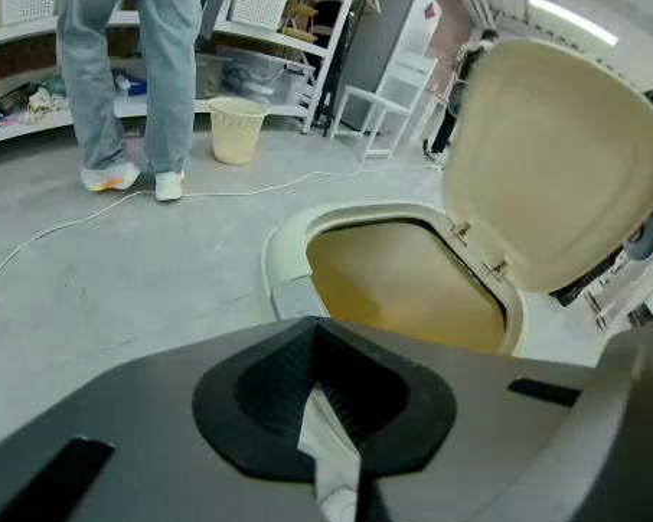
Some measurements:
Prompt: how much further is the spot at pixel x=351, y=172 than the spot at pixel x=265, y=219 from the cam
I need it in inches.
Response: about 19.8 inches

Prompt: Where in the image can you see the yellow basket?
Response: x=237, y=127

